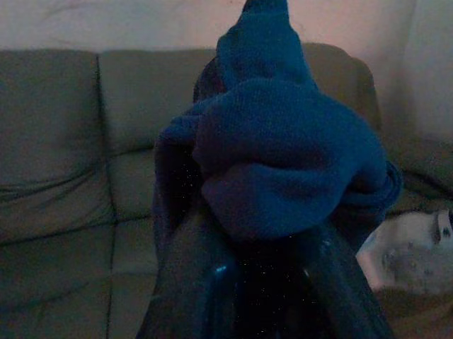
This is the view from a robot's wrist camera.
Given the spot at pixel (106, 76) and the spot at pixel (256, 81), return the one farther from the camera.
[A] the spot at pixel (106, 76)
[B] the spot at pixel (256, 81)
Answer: [A] the spot at pixel (106, 76)
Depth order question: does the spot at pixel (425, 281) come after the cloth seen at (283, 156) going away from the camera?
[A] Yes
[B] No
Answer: [A] Yes
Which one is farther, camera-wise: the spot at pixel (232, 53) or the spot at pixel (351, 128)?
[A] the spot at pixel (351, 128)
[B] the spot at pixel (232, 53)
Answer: [B] the spot at pixel (232, 53)
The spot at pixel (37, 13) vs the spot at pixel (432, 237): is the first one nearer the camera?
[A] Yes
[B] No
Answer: [B] No
